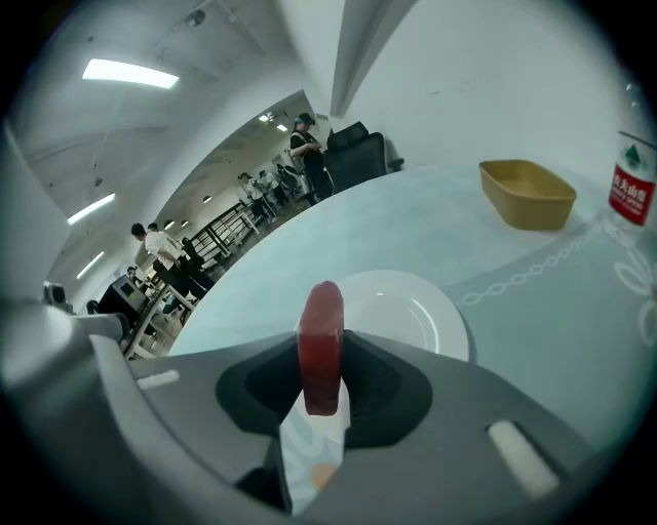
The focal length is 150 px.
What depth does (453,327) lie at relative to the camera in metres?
0.103

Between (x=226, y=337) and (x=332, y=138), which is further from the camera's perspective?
(x=332, y=138)

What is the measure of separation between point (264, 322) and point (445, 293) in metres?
0.238

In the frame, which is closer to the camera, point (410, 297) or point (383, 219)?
point (410, 297)

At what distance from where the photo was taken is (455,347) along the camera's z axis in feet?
0.302

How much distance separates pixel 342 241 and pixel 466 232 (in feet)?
0.660

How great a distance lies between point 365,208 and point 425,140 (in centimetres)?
70.8

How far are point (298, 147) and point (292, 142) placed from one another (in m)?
0.135

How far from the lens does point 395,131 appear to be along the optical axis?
84.9 cm

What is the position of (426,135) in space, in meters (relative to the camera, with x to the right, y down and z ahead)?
(0.496, -0.629, 0.586)

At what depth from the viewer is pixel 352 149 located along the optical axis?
1.088 metres

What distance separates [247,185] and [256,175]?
381mm

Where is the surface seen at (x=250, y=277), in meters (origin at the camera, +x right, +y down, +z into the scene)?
(-0.193, 0.045, 0.360)

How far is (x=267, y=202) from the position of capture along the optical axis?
4.330 meters

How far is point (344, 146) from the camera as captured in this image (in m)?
1.137

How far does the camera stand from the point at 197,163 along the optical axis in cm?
238.9

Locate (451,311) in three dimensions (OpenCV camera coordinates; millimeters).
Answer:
(107, 46, 111)

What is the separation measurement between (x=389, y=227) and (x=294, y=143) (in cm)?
209.2

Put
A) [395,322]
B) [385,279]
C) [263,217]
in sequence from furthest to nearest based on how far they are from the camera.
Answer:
[263,217], [385,279], [395,322]

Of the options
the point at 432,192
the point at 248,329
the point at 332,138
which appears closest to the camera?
the point at 248,329

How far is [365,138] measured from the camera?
102.0cm

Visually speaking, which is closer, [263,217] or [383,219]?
[383,219]

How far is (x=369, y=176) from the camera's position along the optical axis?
109.3 centimetres
